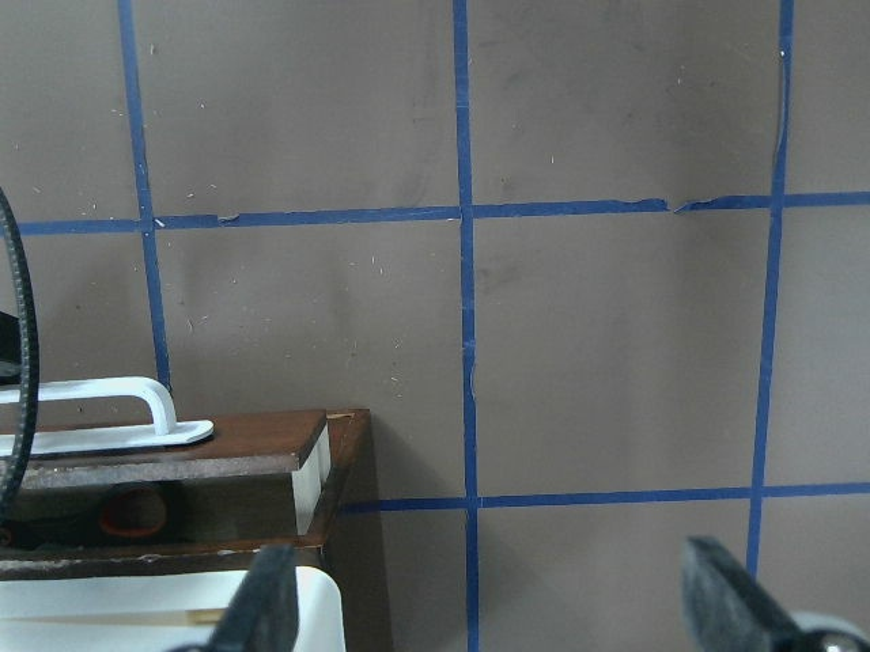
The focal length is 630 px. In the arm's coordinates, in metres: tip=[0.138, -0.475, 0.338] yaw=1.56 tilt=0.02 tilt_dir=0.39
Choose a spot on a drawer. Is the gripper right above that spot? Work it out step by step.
Drawer: at (162, 463)
Going straight down, the gripper lands at: (452, 347)
Offset right in the picture ≈ -0.167 m
Offset up in the picture ≈ -0.039 m
Picture right, in the arm's axes = (cos(yaw), sin(yaw)) = (cos(1.56), sin(1.56)) = (0.011, 1.000)
Picture up, in the arm's axes = (-sin(yaw), cos(yaw)) = (-1.000, 0.011)
Move = offset right × picture right + offset up × picture up = -0.167 × (0.011, 1.000) + (-0.039) × (-1.000, 0.011) = (0.037, -0.167) m
New position = tip + move = (0.138, -0.475) + (0.037, -0.167) = (0.175, -0.642) m
Distance to move = √(0.037² + (-0.167)²) = 0.171 m
Lined up (within 0.02 m)? 0.171 ≥ 0.02, so no
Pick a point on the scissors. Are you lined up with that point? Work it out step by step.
Scissors: at (132, 511)
Going straight down, the gripper lands at: (452, 347)
Offset right in the picture ≈ -0.194 m
Offset up in the picture ≈ -0.073 m
Picture right, in the arm's axes = (cos(yaw), sin(yaw)) = (cos(1.56), sin(1.56)) = (0.011, 1.000)
Picture up, in the arm's axes = (-sin(yaw), cos(yaw)) = (-1.000, 0.011)
Move = offset right × picture right + offset up × picture up = -0.194 × (0.011, 1.000) + (-0.073) × (-1.000, 0.011) = (0.071, -0.195) m
New position = tip + move = (0.138, -0.475) + (0.071, -0.195) = (0.209, -0.670) m
Distance to move = √(0.071² + (-0.195)²) = 0.208 m
Lined up (within 0.02 m)? 0.208 ≥ 0.02, so no
